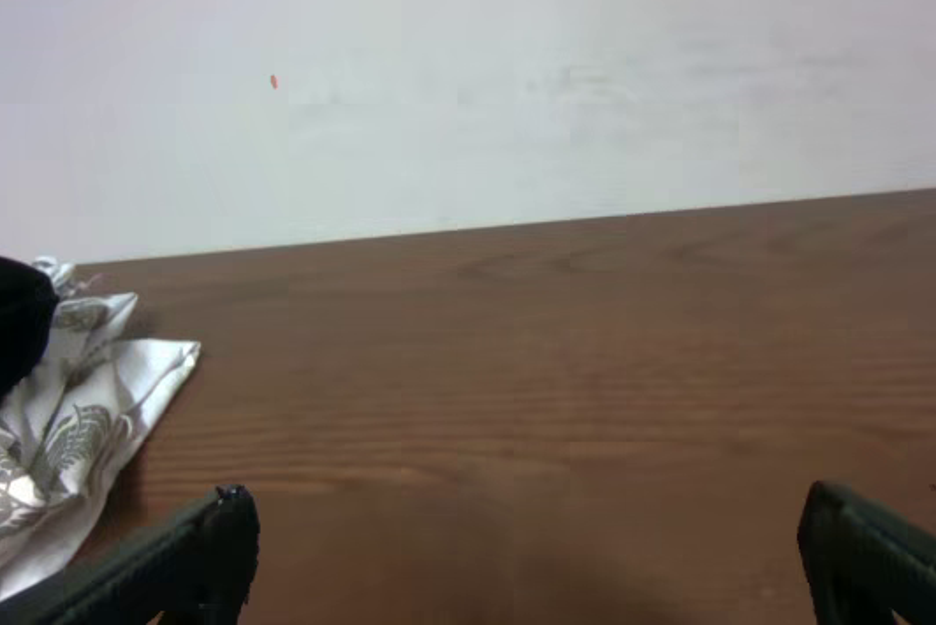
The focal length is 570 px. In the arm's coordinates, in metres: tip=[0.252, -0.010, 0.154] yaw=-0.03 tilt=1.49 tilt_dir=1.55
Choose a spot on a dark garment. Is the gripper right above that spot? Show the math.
Dark garment: pixel (4, 296)
Spot straight below the gripper: below the picture
Offset right in the picture ~ -0.283 m
Offset up in the picture ~ 0.204 m
Picture right, in the arm's axes = (cos(yaw), sin(yaw)) = (cos(-0.03), sin(-0.03)) = (1.000, -0.030)
Picture up, in the arm's axes = (-sin(yaw), cos(yaw)) = (0.030, 1.000)
Move = offset right * picture right + offset up * picture up = -0.283 * (1.000, -0.030) + 0.204 * (0.030, 1.000) = (-0.277, 0.212) m
Goal = tip + move = (0.252, -0.010) + (-0.277, 0.212) = (-0.025, 0.202) m
Length of the move = sqrt((-0.277)**2 + 0.212**2) = 0.349 m
Lined up (within 0.02 m)? 0.349 >= 0.02, so no
